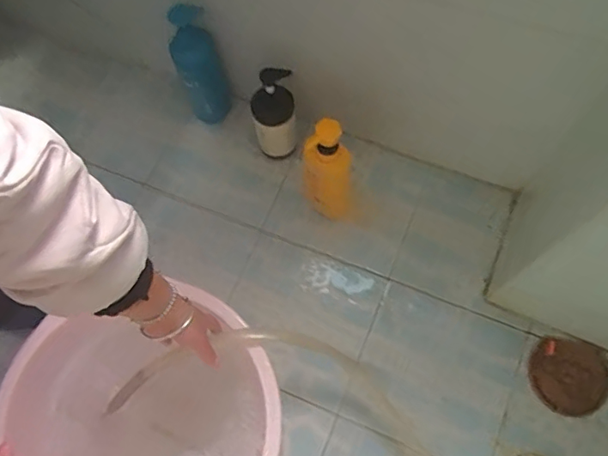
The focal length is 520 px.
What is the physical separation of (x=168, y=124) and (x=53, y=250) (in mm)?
692

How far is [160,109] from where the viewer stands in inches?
40.90

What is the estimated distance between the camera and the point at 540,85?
2.501 feet

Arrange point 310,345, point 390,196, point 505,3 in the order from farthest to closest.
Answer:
point 390,196 > point 310,345 > point 505,3

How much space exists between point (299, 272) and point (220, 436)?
30.5cm

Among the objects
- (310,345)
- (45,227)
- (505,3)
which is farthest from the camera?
(310,345)

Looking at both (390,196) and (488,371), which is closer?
(488,371)

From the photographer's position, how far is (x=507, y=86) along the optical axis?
0.794 m

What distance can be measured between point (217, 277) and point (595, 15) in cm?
66.9

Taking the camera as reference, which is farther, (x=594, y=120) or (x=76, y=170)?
(x=594, y=120)

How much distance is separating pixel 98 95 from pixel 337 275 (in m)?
0.588

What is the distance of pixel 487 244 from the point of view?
931 mm

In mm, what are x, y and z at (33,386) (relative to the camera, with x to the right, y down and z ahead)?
(-411, 241, 782)

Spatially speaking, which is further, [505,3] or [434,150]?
[434,150]

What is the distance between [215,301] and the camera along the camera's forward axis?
0.746 meters

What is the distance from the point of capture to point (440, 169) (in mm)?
982

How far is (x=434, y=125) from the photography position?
923 mm

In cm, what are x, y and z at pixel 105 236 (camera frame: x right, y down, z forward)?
(-16.3, 0.7, 42.5)

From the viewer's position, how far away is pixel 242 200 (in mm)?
975

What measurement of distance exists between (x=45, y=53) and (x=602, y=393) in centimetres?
118.0

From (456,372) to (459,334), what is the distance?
0.062 meters

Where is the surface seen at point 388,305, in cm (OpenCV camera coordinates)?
(14.5, 13.3, 90.3)

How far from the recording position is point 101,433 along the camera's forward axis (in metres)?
0.775
